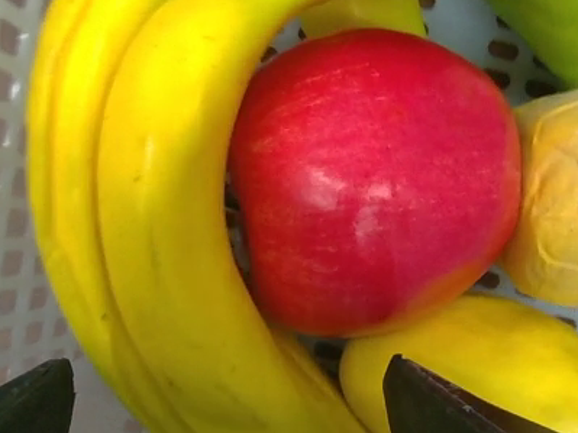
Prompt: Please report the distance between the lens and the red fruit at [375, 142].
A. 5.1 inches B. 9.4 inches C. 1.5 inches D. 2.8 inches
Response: A

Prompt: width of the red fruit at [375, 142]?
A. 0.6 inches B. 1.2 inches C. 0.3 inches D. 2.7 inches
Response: D

